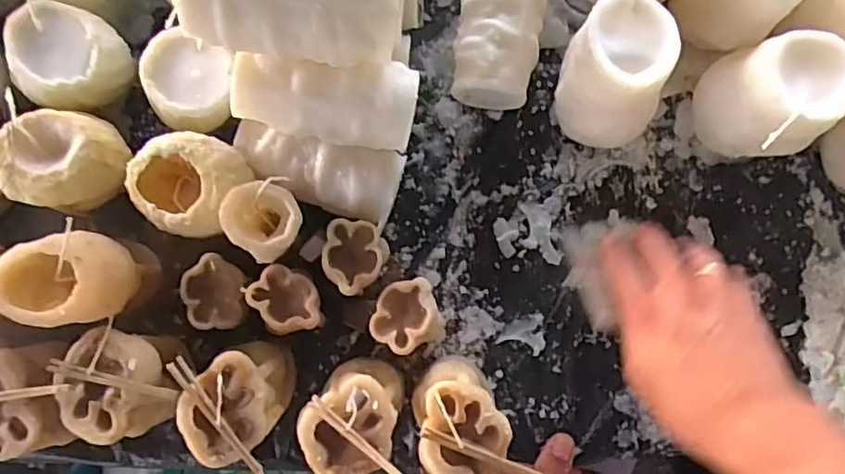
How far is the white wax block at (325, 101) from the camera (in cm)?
39.4
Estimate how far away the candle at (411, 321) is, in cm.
44.5
